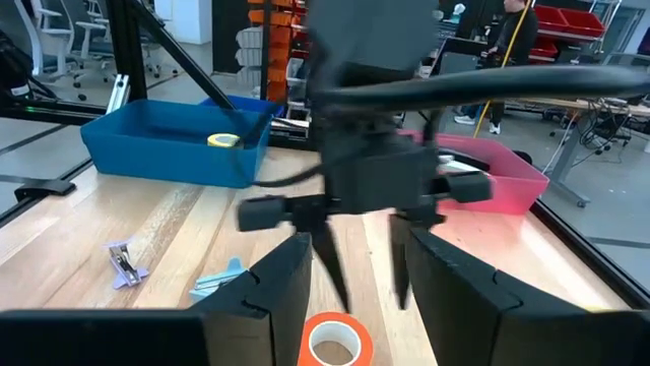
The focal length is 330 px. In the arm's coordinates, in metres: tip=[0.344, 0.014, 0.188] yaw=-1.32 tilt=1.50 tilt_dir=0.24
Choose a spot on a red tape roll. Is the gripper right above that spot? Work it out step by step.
Red tape roll: at (330, 326)
Going straight down, the gripper lands: below the image
Offset right in the image ≈ 0.012 m
Offset up in the image ≈ 0.116 m
Image right, in the arm's axes = (cos(yaw), sin(yaw)) = (cos(-1.32), sin(-1.32)) = (0.248, -0.969)
Image up, in the arm's axes = (-sin(yaw), cos(yaw)) = (0.969, 0.248)
Move = offset right · image right + offset up · image up = 0.012 · (0.248, -0.969) + 0.116 · (0.969, 0.248) = (0.115, 0.017) m
New position = tip + move = (0.344, 0.014) + (0.115, 0.017) = (0.459, 0.031) m
Distance to move = √(0.115² + 0.017²) = 0.116 m
Lined up (within 0.02 m)? 0.116 ≥ 0.02, so no
